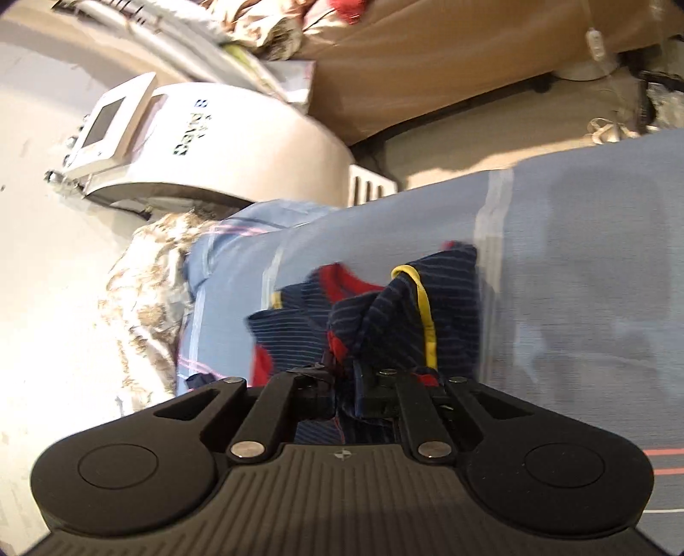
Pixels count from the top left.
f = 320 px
[INFO] the blue bedsheet @ column 577, row 265 camera distance: 16.7 centimetres
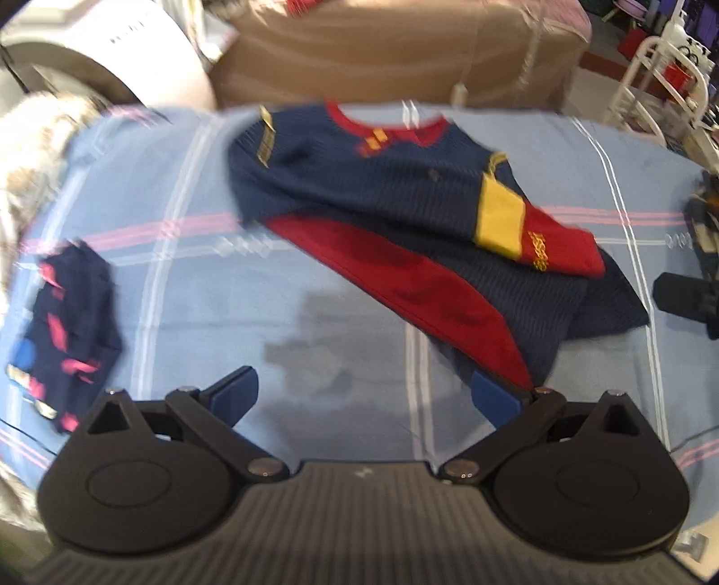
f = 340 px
[INFO] the blue bed sheet @ column 188, row 279 camera distance: 33.7 centimetres
